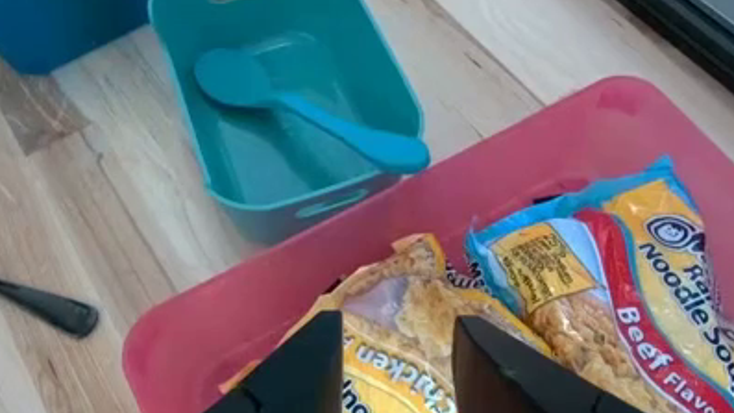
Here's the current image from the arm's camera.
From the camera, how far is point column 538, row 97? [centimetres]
36.0 centimetres
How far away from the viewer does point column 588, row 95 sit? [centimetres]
28.2 centimetres
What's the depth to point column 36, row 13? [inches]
12.9 inches
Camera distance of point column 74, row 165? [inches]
13.0 inches
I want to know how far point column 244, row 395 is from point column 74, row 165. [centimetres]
30.2 centimetres
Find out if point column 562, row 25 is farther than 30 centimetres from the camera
Yes
